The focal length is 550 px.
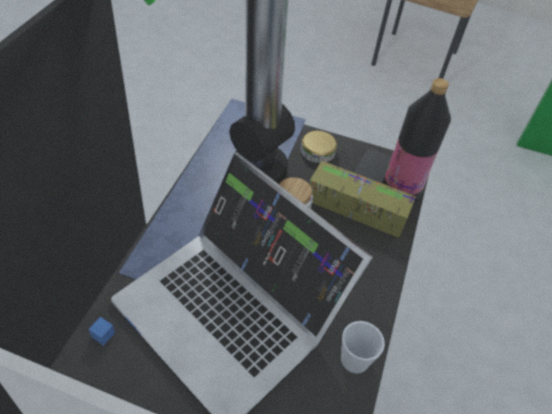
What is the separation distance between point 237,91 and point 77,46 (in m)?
1.64

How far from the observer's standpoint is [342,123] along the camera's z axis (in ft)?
9.08

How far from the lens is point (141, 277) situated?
105.5 cm

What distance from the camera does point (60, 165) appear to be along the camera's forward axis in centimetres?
136.1

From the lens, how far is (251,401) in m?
0.92

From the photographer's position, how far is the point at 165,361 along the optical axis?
37.48 inches

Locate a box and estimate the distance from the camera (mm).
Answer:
[361,199], 1158 mm

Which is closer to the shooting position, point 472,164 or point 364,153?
point 364,153

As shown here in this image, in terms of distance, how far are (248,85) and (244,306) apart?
429 millimetres

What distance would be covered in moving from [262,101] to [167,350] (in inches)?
19.87

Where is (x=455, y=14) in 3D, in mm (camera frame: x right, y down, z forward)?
(888, -955, 2698)

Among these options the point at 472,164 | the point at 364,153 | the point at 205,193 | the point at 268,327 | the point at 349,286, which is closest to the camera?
the point at 349,286

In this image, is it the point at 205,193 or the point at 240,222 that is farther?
the point at 205,193

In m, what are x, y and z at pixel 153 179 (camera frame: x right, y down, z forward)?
(-0.544, -0.122, 2.420)

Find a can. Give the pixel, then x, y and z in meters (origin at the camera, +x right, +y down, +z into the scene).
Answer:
[318,147], at (0.101, -0.142, 1.301)

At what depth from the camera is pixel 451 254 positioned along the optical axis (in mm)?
2283

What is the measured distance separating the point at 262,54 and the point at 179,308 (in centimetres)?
49.5

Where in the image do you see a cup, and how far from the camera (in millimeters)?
(361, 346), 1002 millimeters

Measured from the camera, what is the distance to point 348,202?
3.872 ft

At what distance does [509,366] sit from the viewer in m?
1.98
